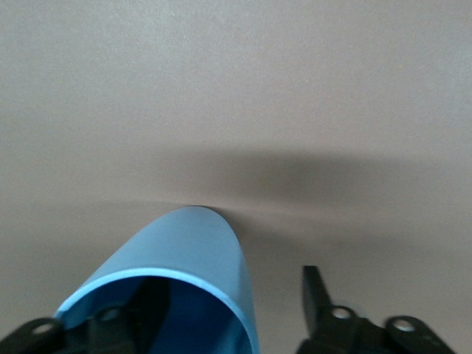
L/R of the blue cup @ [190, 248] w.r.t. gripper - left
